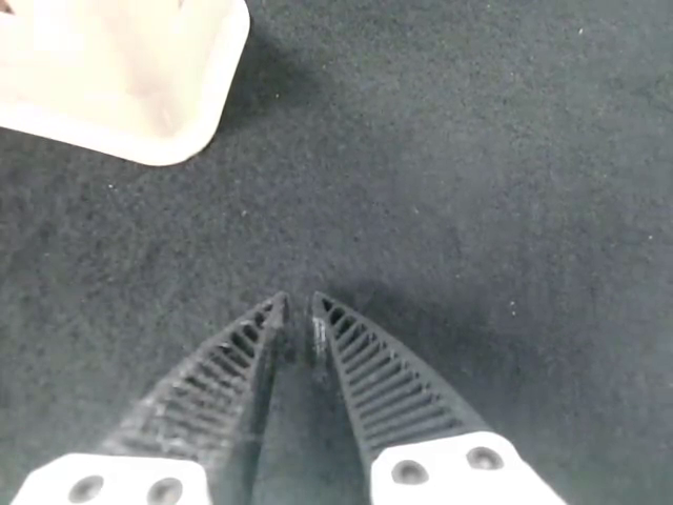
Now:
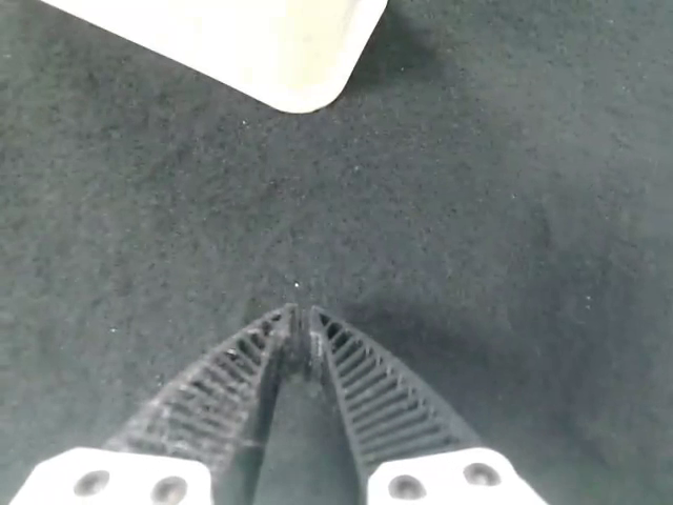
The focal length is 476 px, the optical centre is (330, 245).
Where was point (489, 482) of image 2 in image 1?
on the gripper
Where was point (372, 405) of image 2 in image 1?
moved
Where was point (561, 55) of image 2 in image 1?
[441, 51]
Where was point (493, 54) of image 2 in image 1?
[371, 62]
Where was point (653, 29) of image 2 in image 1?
[534, 7]
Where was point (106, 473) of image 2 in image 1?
on the gripper
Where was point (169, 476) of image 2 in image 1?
on the gripper
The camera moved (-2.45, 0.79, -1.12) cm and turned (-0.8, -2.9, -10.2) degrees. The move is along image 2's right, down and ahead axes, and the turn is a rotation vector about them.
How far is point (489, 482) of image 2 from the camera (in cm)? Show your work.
Match in image 1: it moves with the camera, so can't triangulate
Depth ≈ 7.7 cm
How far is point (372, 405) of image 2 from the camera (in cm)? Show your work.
Match in image 1: it moved, so can't triangulate
Depth ≈ 9.2 cm
